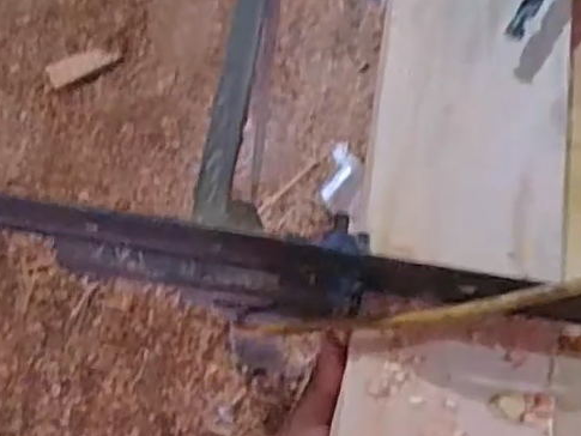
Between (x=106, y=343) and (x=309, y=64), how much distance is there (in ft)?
2.051

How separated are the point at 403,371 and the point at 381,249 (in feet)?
0.251

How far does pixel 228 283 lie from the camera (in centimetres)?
51.0

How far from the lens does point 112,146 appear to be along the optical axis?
1.366 m

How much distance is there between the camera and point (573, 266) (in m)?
0.497

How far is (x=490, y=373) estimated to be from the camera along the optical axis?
1.514 feet

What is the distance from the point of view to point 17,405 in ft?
3.917

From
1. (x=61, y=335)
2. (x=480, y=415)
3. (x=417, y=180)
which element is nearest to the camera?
(x=480, y=415)

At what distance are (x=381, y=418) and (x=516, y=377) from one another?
0.085 m

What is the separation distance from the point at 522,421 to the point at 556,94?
21.6cm

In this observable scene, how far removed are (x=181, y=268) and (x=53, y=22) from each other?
1.100 m

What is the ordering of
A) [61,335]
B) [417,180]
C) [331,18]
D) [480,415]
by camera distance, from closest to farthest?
[480,415] < [417,180] < [61,335] < [331,18]

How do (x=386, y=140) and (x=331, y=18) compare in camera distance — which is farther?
(x=331, y=18)

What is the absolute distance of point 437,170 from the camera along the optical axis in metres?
0.504

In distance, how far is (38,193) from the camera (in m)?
1.322

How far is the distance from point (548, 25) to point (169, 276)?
0.310 metres

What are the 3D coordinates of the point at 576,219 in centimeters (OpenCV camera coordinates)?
(18.7, 0.1, 51.6)

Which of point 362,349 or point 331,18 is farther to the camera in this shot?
point 331,18

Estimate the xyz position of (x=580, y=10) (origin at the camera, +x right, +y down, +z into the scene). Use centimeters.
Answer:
(20.6, -14.9, 56.2)

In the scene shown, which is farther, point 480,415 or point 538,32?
point 538,32

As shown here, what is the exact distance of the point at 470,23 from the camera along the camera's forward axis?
1.752 ft

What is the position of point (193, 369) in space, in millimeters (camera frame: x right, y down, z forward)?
(-161, 252, 1244)

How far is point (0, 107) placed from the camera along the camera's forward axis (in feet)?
4.470
